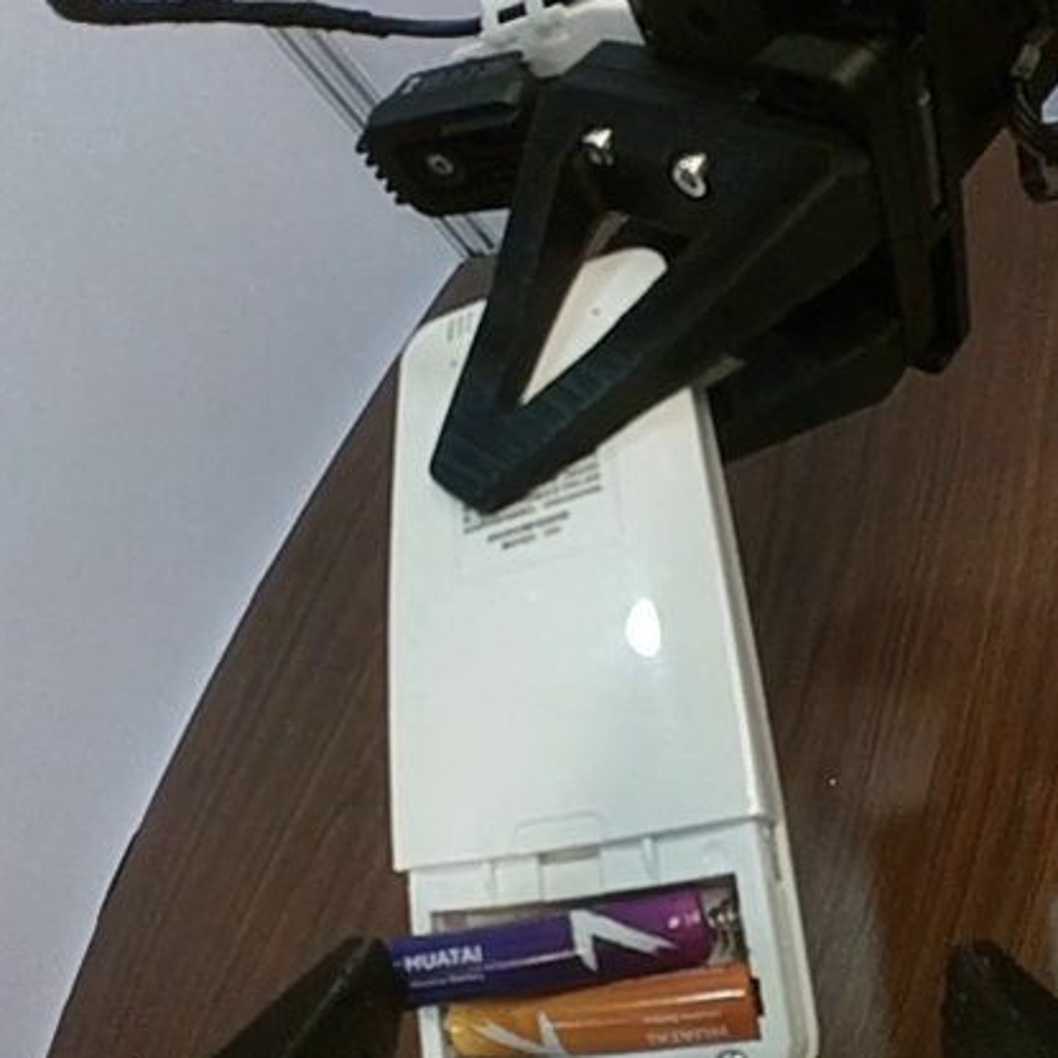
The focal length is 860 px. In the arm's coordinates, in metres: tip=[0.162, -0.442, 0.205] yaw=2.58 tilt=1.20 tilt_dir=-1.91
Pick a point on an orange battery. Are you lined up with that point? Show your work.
Orange battery: pixel (692, 1005)
Going straight down, the gripper lands at: (672, 992)
Offset right in the image ≈ 0.002 m
Offset up in the image ≈ -0.001 m
Image right, in the arm's axes = (cos(yaw), sin(yaw)) = (cos(2.58), sin(2.58)) = (-0.846, 0.533)
Image up, in the arm's axes = (-sin(yaw), cos(yaw)) = (-0.533, -0.846)
Move = offset right × image right + offset up × image up = 0.002 × (-0.846, 0.533) + (-0.001) × (-0.533, -0.846) = (-0.001, 0.002) m
Target = tip + move = (0.162, -0.442) + (-0.001, 0.002) = (0.161, -0.440) m
Distance to move = √((-0.001)² + 0.002²) = 0.002 m
Lined up (within 0.02 m)? 0.002 < 0.02, so yes
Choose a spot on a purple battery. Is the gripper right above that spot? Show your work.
Purple battery: pixel (646, 934)
Going straight down, the gripper lands at: (672, 992)
Offset right in the image ≈ -0.002 m
Offset up in the image ≈ 0.007 m
Image right, in the arm's axes = (cos(yaw), sin(yaw)) = (cos(2.58), sin(2.58)) = (-0.846, 0.533)
Image up, in the arm's axes = (-sin(yaw), cos(yaw)) = (-0.533, -0.846)
Move = offset right × image right + offset up × image up = -0.002 × (-0.846, 0.533) + 0.007 × (-0.533, -0.846) = (-0.002, -0.007) m
Target = tip + move = (0.162, -0.442) + (-0.002, -0.007) = (0.160, -0.449) m
Distance to move = √((-0.002)² + (-0.007)²) = 0.007 m
Lined up (within 0.02 m)? 0.007 < 0.02, so yes
